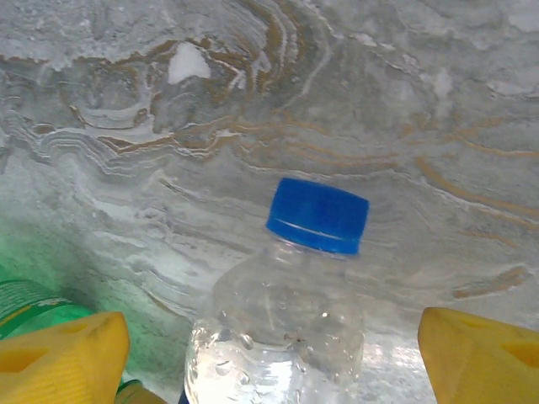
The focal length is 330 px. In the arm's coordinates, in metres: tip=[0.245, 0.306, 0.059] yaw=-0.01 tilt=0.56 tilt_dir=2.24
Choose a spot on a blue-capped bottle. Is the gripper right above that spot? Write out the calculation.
Blue-capped bottle: pixel (283, 337)
Where the gripper would land: (296, 304)
Error right in the picture ≈ -0.001 m
Error up in the picture ≈ -0.007 m
Picture right, in the arm's axes = (cos(yaw), sin(yaw)) = (cos(-0.01), sin(-0.01)) = (1.000, -0.010)
Picture up, in the arm's axes = (-sin(yaw), cos(yaw)) = (0.010, 1.000)
Move = error right × picture right + error up × picture up = -0.001 × (1.000, -0.010) + (-0.007) × (0.010, 1.000) = (-0.001, -0.007) m
New position = tip + move = (0.245, 0.306) + (-0.001, -0.007) = (0.244, 0.299) m
Length of the move = √((-0.001)² + (-0.007)²) = 0.007 m
Lined up (within 0.02 m)? 0.007 < 0.02, so yes
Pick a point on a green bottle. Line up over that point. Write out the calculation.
Green bottle: pixel (26, 304)
Where the gripper would land: (296, 304)
Error right in the picture ≈ -0.114 m
Error up in the picture ≈ -0.006 m
Picture right, in the arm's axes = (cos(yaw), sin(yaw)) = (cos(-0.01), sin(-0.01)) = (1.000, -0.010)
Picture up, in the arm's axes = (-sin(yaw), cos(yaw)) = (0.010, 1.000)
Move = error right × picture right + error up × picture up = -0.114 × (1.000, -0.010) + (-0.006) × (0.010, 1.000) = (-0.114, -0.005) m
New position = tip + move = (0.245, 0.306) + (-0.114, -0.005) = (0.131, 0.301) m
Length of the move = √((-0.114)² + (-0.005)²) = 0.114 m
Lined up already (within 0.02 m)? 0.114 ≥ 0.02, so no
